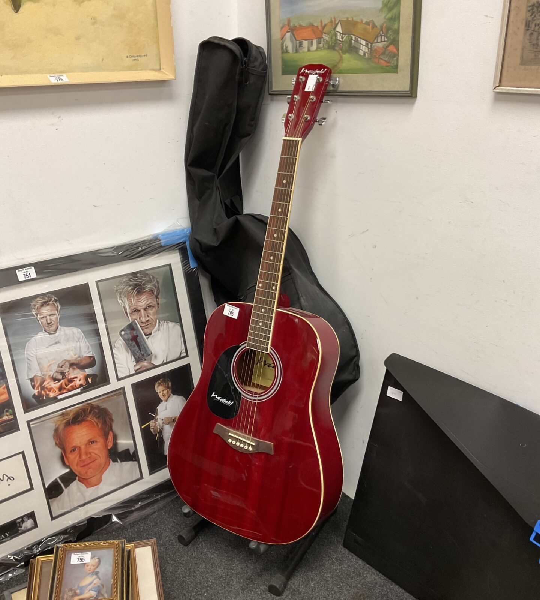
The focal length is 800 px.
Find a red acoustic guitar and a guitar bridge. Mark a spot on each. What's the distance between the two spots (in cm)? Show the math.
Red acoustic guitar: pixel (264, 389), depth ~ 177.9 cm
Guitar bridge: pixel (243, 440), depth ~ 175.3 cm
Offset in the image plane ~ 12.0 cm
Depth offset = 177.9 - 175.3 = 2.6 cm
Distance = sqrt(offset in the image plane**2 + depth offset**2) = sqrt(12.0**2 + 2.6**2) = 12.3 cm
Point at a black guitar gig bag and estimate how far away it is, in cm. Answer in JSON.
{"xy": [224, 193], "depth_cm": 199.6}
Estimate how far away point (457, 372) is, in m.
1.722
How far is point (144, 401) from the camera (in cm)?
197.6
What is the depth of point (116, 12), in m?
1.749
